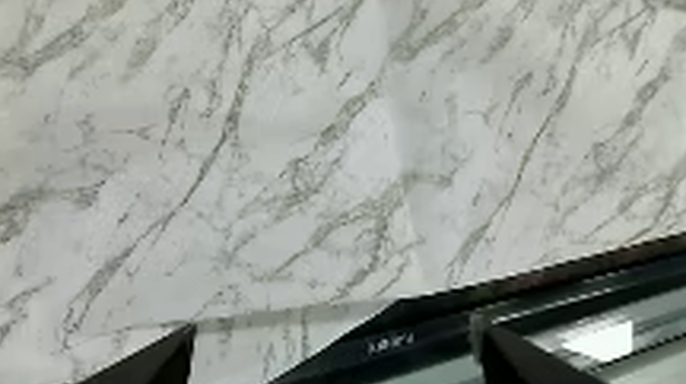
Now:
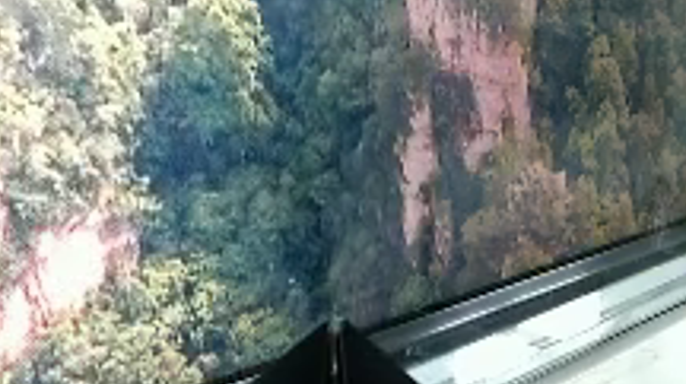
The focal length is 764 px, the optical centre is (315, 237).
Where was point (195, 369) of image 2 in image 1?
moved
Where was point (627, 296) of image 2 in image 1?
[676, 308]
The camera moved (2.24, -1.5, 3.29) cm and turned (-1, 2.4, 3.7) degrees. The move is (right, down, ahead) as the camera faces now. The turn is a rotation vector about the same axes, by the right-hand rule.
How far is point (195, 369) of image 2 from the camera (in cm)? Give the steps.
Same point in image 1: it moved, so can't triangulate
Estimated depth ~ 13.7 cm
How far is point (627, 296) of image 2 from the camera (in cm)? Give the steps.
Same point in image 1: (676, 308)
Lens distortion: small
Without the rotation = (676, 308) rotated by (1, -2.4, -3.7) degrees = (641, 271)
Disparity in y = 271 - 296 = -25 px
Pixels from centre = 271 - 237 = 34 px
Depth = (focal length * move down - pixels from centre * move ahead) / disparity = (764 * (-1.5) - 34 * 3.29) / (-25) = (-1146 - 111.86) / (-25) = -1257.86 / (-25) = 50.3 cm
